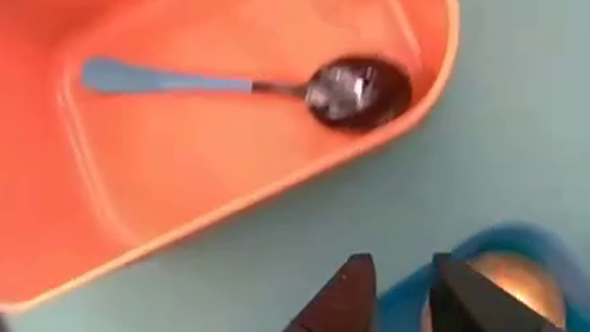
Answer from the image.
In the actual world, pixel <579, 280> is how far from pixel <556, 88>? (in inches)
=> 3.1
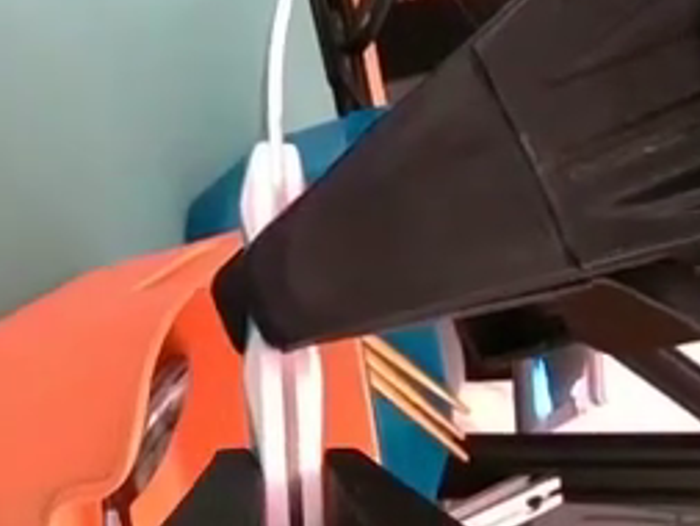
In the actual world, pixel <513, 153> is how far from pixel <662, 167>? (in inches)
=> 0.7
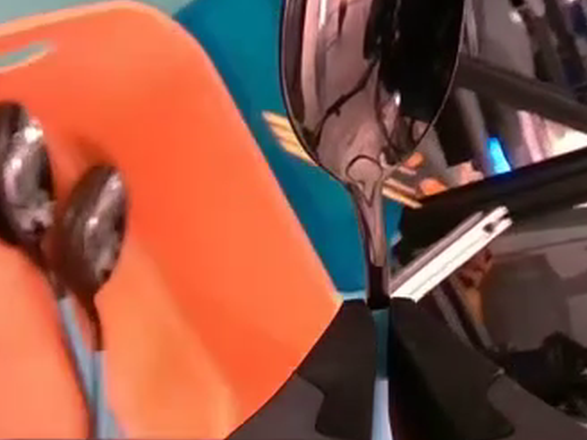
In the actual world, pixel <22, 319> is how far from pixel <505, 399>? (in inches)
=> 8.2
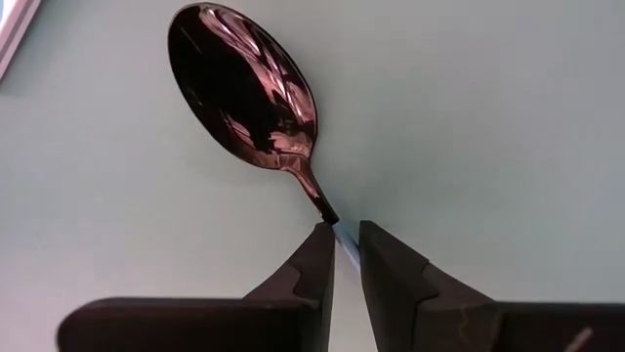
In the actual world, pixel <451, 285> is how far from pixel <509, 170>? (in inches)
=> 2.8
